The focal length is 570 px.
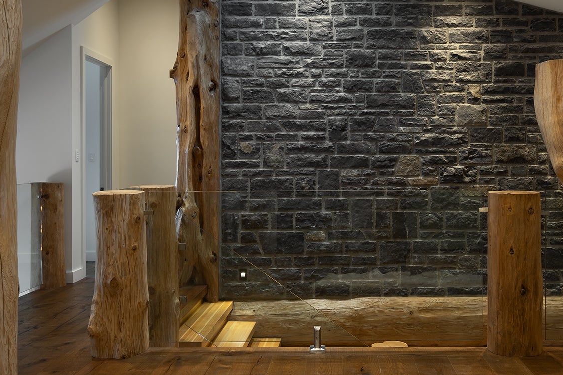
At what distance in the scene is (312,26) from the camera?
4.91 m

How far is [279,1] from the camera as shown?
492cm

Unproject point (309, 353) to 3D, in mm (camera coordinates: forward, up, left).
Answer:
(2719, -786, -136)

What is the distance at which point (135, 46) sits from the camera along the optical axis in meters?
6.08

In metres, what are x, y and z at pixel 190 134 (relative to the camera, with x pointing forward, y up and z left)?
(4.70, 0.44, 0.73)

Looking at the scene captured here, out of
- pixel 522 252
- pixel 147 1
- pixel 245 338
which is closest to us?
pixel 522 252

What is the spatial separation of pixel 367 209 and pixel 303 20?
2498 millimetres

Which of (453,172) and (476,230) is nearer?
(476,230)

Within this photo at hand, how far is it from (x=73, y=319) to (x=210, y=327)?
120cm

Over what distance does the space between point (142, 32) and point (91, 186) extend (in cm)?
172

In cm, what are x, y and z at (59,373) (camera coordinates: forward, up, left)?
(263, -81, 96)

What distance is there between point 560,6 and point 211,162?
324 cm

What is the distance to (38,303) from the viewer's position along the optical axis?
4.21 m

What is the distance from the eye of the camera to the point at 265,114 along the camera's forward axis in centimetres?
497

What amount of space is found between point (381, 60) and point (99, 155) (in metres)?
3.08

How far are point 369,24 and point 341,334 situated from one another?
292cm

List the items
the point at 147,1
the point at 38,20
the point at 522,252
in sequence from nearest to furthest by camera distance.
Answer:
the point at 522,252 < the point at 38,20 < the point at 147,1

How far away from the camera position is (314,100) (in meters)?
4.93

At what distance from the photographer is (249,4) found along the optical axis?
16.3 feet

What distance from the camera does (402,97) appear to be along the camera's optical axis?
487 centimetres

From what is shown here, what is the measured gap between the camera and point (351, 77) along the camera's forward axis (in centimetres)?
490

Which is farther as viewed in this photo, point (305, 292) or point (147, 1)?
point (147, 1)

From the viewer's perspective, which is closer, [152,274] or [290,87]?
[152,274]
